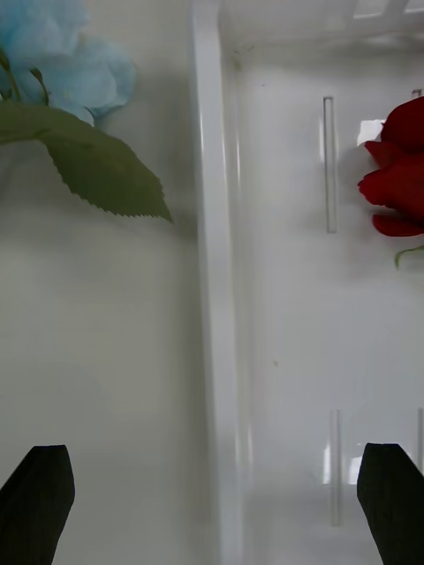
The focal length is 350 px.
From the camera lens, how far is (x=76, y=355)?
0.698ft

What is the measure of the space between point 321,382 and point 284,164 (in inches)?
5.00

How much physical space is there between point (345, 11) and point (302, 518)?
0.919 feet

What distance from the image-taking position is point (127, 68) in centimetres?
19.6

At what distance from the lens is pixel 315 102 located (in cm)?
19.0

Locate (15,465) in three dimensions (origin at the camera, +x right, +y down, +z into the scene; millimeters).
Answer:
(-124, 117, 221)

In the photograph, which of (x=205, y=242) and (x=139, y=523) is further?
(x=139, y=523)

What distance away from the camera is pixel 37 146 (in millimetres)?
203

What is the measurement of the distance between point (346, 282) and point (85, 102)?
0.595 feet

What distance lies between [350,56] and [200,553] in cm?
31.0

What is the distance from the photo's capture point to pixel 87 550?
0.224m

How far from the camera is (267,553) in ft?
0.699

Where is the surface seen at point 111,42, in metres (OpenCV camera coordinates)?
(-0.054, -0.137, 0.195)

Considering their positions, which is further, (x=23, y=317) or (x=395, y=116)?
(x=23, y=317)

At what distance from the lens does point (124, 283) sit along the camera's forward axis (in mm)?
208

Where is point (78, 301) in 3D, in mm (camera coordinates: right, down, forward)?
(-78, 11, 210)

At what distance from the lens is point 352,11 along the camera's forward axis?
0.167 meters

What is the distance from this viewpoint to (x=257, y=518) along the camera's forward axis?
0.212m

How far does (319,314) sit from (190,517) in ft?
0.500

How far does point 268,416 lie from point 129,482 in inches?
3.89
